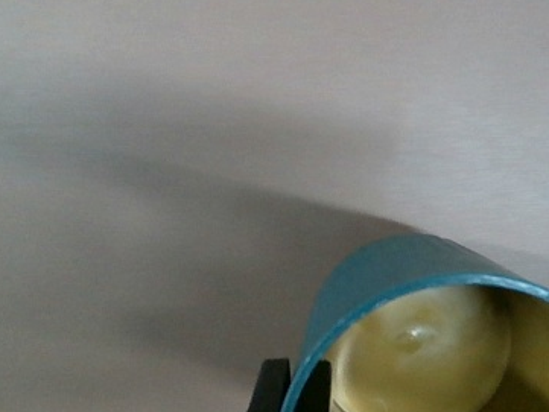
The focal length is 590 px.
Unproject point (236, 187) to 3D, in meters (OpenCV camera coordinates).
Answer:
(-0.015, -0.008, 0.241)

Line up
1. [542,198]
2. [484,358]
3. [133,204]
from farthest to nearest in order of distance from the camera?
[133,204]
[542,198]
[484,358]

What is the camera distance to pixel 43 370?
0.259 meters

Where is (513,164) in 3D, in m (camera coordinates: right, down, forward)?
(0.094, -0.016, 0.224)

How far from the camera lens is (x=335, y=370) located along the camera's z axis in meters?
0.210

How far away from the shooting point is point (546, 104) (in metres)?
0.220

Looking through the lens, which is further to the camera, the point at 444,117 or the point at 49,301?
the point at 49,301

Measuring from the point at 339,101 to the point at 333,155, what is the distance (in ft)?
0.072

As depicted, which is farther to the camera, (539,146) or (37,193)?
(37,193)

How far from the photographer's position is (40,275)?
0.838 ft

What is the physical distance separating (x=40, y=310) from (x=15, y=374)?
2.9cm

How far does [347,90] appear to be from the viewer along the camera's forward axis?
0.231 m

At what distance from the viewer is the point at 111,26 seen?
0.243m

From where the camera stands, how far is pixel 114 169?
248mm

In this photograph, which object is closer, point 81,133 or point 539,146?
point 539,146

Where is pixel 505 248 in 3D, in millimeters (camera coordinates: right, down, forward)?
(92, 17, 227)

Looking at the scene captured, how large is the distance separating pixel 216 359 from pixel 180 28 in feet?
0.445

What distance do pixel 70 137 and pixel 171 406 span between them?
0.388 feet

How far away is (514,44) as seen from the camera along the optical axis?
0.723 feet

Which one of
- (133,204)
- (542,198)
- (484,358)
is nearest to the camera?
(484,358)

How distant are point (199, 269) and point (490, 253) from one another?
117mm

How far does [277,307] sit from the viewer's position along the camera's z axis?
0.242 metres

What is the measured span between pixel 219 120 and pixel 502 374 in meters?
0.143
